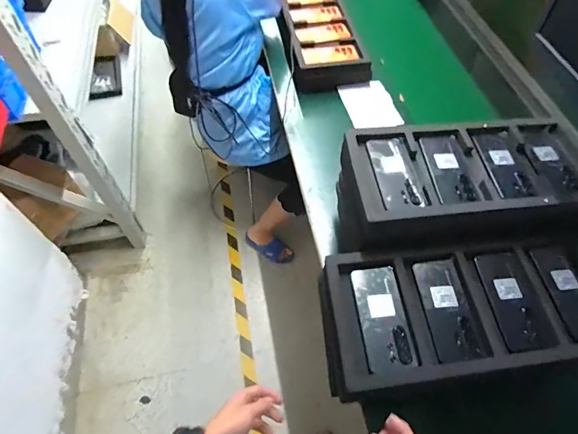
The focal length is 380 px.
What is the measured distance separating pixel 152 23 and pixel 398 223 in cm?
100.2

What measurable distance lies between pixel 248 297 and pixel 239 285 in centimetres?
6.8

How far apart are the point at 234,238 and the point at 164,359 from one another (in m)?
0.564

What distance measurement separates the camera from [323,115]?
1163mm

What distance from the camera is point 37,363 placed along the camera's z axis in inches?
48.86

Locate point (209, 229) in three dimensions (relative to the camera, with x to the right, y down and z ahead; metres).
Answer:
(-0.368, 0.055, 1.821)

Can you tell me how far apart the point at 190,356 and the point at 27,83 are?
108.4 centimetres

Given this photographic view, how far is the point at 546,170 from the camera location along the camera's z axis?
2.290 feet

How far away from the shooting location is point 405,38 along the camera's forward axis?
170.6 centimetres

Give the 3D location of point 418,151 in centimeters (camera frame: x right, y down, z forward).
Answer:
(25.7, -13.1, 72.0)

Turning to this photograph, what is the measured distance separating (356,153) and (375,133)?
6.8 cm

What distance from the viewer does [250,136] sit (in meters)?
1.282

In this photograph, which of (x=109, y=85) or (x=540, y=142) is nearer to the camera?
(x=540, y=142)

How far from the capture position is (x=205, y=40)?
1.056 m

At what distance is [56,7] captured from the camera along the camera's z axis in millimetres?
1520

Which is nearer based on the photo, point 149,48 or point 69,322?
point 69,322

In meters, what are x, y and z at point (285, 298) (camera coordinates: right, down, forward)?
(-0.008, 0.352, 1.666)

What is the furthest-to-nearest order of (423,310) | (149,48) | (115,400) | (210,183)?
(149,48)
(210,183)
(115,400)
(423,310)

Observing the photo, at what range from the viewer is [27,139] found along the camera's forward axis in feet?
5.473

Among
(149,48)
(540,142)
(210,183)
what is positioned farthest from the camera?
(149,48)

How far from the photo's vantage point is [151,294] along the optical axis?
1640 millimetres

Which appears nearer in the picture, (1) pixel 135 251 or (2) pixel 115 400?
(2) pixel 115 400

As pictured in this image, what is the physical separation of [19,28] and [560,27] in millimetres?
1142
